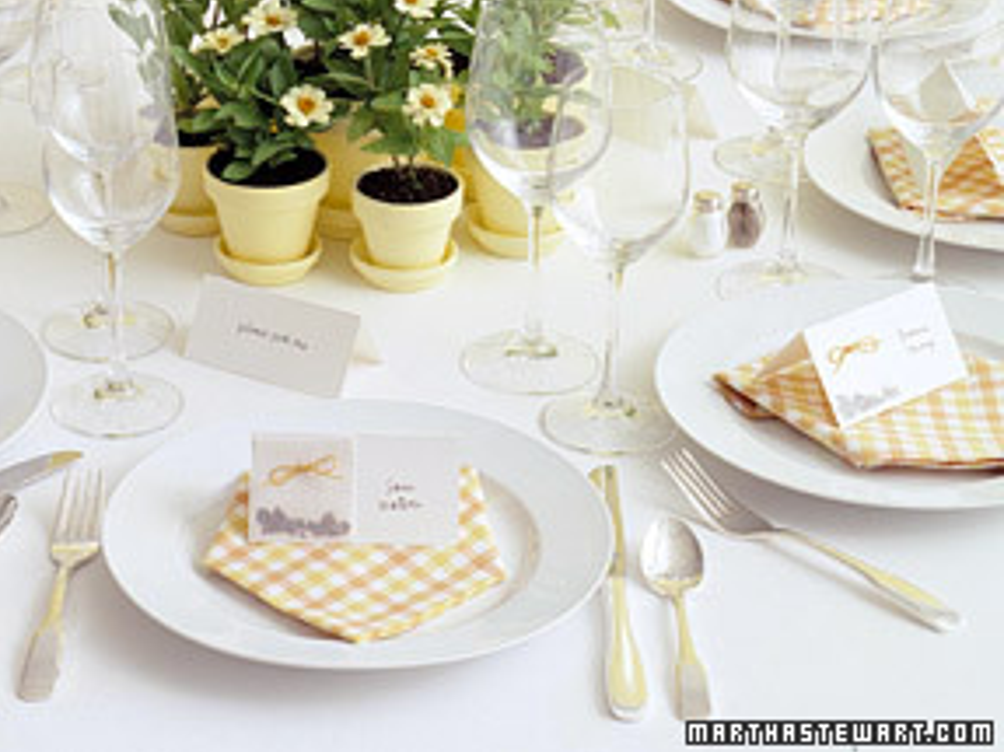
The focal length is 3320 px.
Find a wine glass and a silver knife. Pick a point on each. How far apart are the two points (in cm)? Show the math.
Wine glass: pixel (515, 148), depth ~ 183.8 cm
Silver knife: pixel (617, 617), depth ~ 166.0 cm
Gap in the image plane ~ 22.9 cm
Depth gap = 183.8 - 166.0 = 17.8 cm
Total distance = sqrt(gap in the image plane**2 + depth gap**2) = sqrt(22.9**2 + 17.8**2) = 29.0 cm
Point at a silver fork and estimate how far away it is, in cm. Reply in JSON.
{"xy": [767, 529], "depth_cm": 173.2}
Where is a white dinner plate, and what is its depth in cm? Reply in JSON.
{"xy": [257, 631], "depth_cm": 163.3}
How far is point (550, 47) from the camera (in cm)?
181.9
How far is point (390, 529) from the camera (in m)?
1.703
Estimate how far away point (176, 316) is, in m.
1.981
